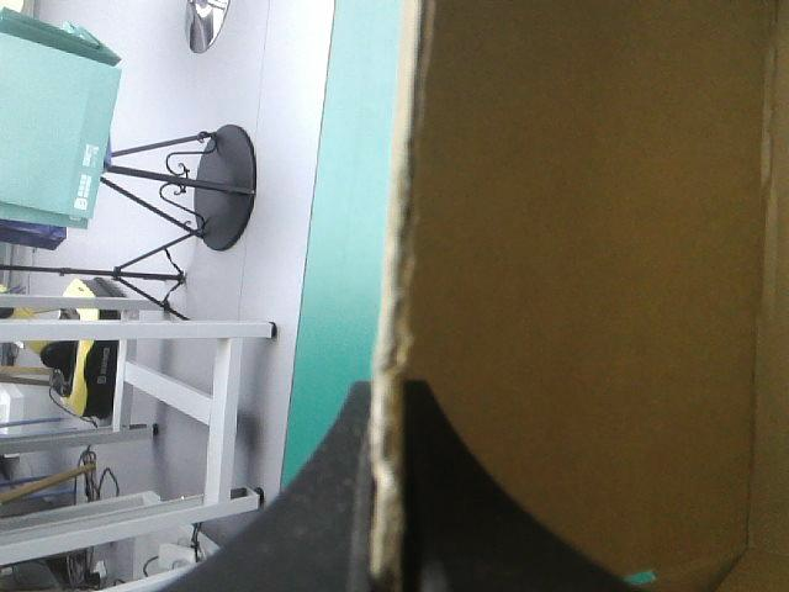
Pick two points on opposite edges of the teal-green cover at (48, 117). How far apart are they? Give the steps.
Physical span ≈ 47.2 cm
Opposite edges: (32, 207), (61, 50)
Apparent span = √((61 - 32)² + (207 - 50)²) = 160 px
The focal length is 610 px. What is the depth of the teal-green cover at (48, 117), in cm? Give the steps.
Depth = focal length · physical span / apparent span = 610 · 47.2 / 160 = 179.9 cm
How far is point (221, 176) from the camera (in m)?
2.430
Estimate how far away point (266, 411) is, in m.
2.119
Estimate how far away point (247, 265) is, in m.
2.276
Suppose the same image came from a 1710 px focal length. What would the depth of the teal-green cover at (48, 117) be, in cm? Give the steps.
Depth = focal length · physical span / apparent span = 1710 · 47.2 / 160 = 504.4 cm
